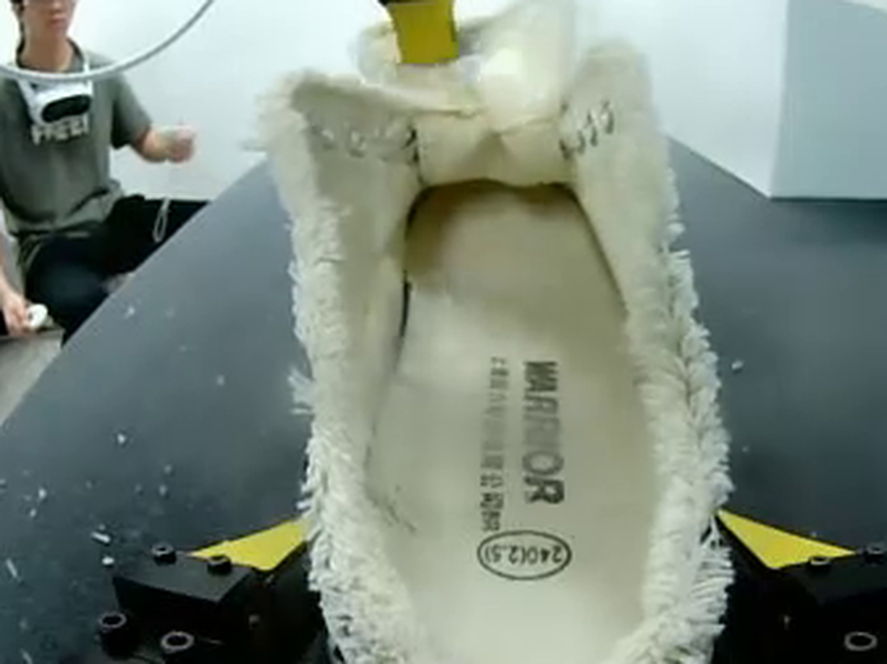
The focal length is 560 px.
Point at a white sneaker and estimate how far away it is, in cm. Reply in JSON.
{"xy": [518, 442], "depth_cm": 12.5}
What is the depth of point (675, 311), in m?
0.102
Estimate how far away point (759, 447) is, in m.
0.151
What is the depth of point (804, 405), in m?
0.165
